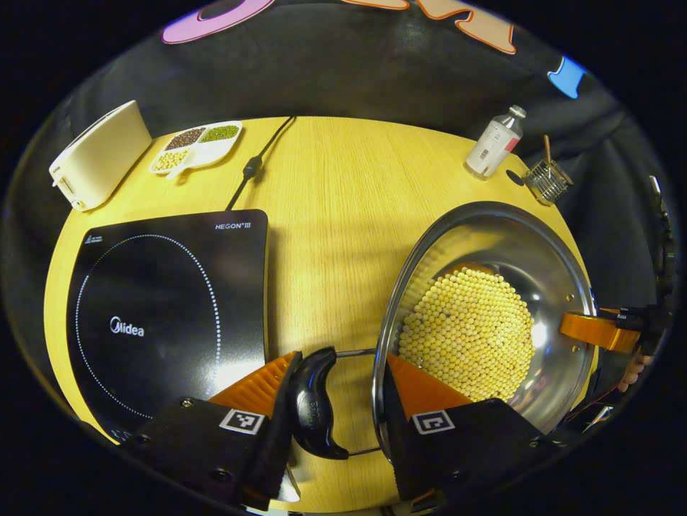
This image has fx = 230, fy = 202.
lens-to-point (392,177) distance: 312 mm.
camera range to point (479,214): 154 mm.
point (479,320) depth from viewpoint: 186 mm.
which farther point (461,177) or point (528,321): Point (461,177).
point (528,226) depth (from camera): 162 mm.
